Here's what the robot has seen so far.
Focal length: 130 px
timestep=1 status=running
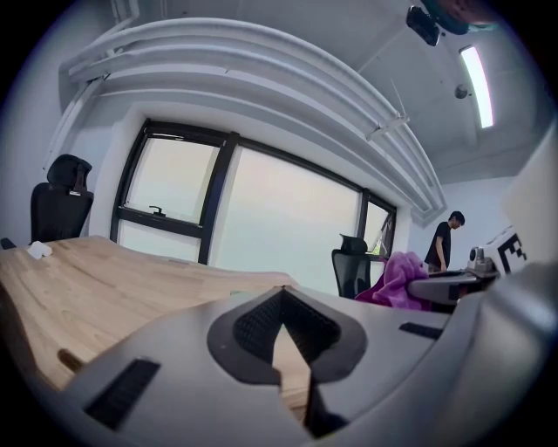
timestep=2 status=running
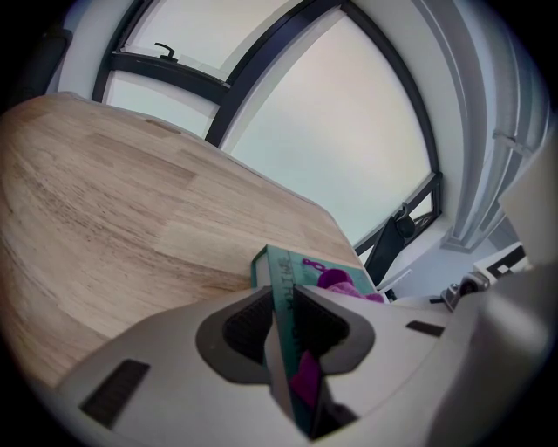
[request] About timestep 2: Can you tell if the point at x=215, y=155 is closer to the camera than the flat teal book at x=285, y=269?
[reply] No
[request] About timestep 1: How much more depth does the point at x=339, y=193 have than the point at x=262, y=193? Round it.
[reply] 24 cm
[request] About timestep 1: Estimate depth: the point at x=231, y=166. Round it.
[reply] 101 cm
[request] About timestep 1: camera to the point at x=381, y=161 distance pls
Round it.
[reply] 105 cm
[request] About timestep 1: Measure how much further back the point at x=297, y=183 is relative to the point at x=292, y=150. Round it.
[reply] 17 cm
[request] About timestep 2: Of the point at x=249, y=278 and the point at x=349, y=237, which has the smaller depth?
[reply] The point at x=249, y=278
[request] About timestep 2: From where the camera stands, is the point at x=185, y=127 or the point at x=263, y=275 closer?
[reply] The point at x=263, y=275
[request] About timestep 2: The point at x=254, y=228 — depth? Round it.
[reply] 19 cm
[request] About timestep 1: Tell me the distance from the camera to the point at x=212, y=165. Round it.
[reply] 97 cm
